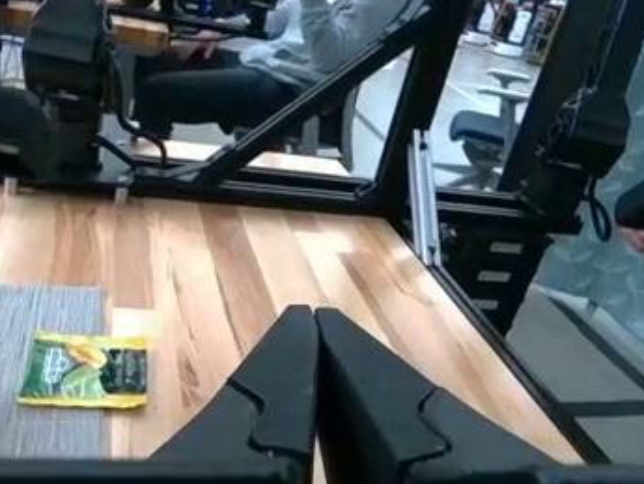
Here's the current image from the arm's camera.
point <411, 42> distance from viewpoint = 64.6 centimeters
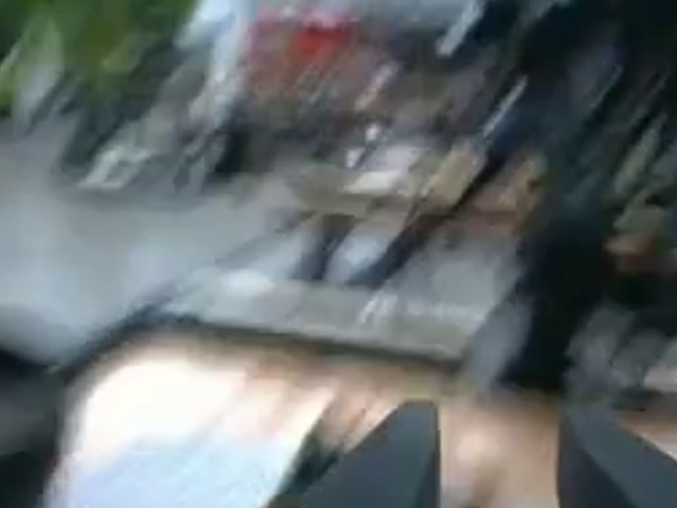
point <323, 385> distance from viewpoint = 66.4 centimeters
